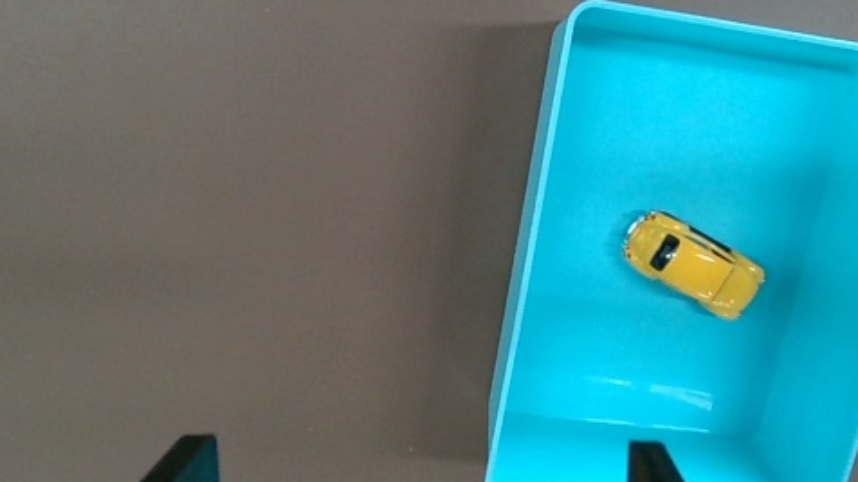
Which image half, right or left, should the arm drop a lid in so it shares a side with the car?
Right.
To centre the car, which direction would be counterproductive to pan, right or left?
Left.
